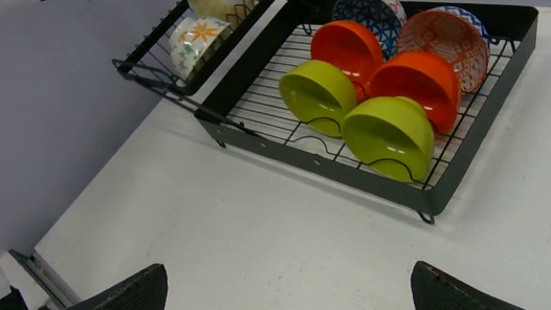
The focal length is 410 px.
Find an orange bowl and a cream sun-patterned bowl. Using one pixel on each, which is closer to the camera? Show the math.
Orange bowl: pixel (421, 76), depth ≈ 44.6 cm
Cream sun-patterned bowl: pixel (197, 38), depth ≈ 56.4 cm
Compare the depths: 44.6 < 56.4
Closer to the camera: orange bowl
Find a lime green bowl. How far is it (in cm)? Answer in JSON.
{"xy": [395, 153], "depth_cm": 49.1}
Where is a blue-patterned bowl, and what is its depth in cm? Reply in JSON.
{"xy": [374, 8], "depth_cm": 54.4}
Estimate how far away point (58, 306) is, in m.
0.626
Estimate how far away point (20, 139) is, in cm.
71.7
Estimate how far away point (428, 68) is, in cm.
43.8
